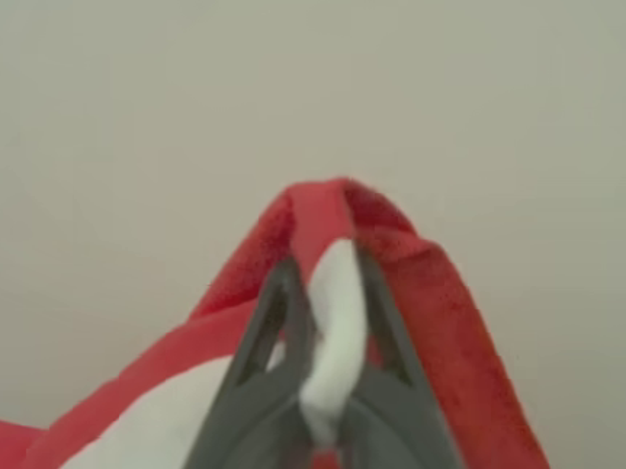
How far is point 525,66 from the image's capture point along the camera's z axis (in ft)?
0.806

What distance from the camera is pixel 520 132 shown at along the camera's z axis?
261 millimetres

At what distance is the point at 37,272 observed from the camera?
1.319ft

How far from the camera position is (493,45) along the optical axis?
24.6 cm

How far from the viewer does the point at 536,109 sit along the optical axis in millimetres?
254

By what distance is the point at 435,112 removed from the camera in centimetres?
26.9

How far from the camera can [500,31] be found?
24.3cm

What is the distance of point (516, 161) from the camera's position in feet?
0.887

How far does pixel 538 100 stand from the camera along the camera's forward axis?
0.826 feet
